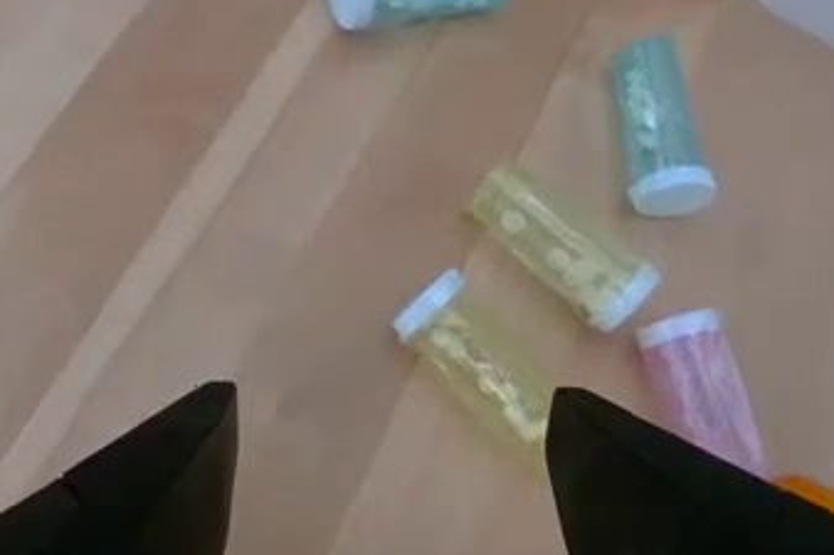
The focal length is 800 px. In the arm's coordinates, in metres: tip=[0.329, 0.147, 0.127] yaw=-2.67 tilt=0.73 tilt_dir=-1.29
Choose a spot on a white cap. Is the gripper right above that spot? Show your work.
White cap: at (445, 289)
Spot straight below the gripper: (282, 517)
Error right in the image ≈ 0.044 m
Error up in the image ≈ 0.063 m
Image right, in the arm's axes = (cos(yaw), sin(yaw)) = (cos(-2.67), sin(-2.67)) = (-0.891, -0.454)
Image up, in the arm's axes = (-sin(yaw), cos(yaw)) = (0.454, -0.891)
Move = error right × image right + error up × image up = 0.044 × (-0.891, -0.454) + 0.063 × (0.454, -0.891) = (-0.011, -0.076) m
New position = tip + move = (0.329, 0.147) + (-0.011, -0.076) = (0.318, 0.071) m
Length of the move = √((-0.011)² + (-0.076)²) = 0.077 m
Lined up (within 0.02 m)? 0.077 ≥ 0.02, so no
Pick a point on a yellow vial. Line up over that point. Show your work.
Yellow vial: at (571, 252)
Spot straight below the gripper: (282, 517)
Error right in the image ≈ 0.088 m
Error up in the image ≈ 0.080 m
Image right, in the arm's axes = (cos(yaw), sin(yaw)) = (cos(-2.67), sin(-2.67)) = (-0.891, -0.454)
Image up, in the arm's axes = (-sin(yaw), cos(yaw)) = (0.454, -0.891)
Move = error right × image right + error up × image up = 0.088 × (-0.891, -0.454) + 0.080 × (0.454, -0.891) = (-0.042, -0.111) m
New position = tip + move = (0.329, 0.147) + (-0.042, -0.111) = (0.287, 0.036) m
Length of the move = √((-0.042)² + (-0.111)²) = 0.119 m
Lined up to begin with (within 0.02 m)? 0.119 ≥ 0.02, so no
